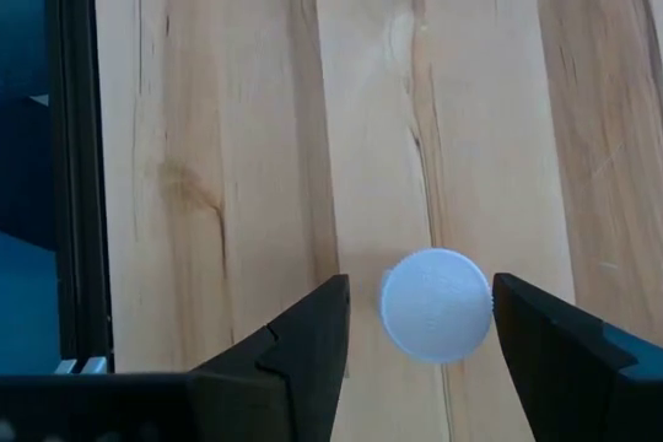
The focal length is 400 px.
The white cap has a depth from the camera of 0.09 m.
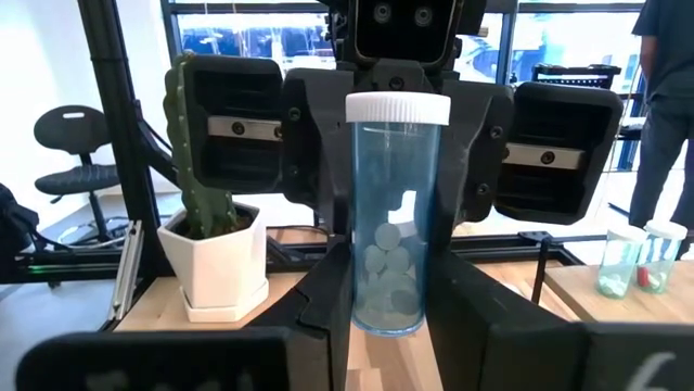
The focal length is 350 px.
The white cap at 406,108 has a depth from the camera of 0.08 m.
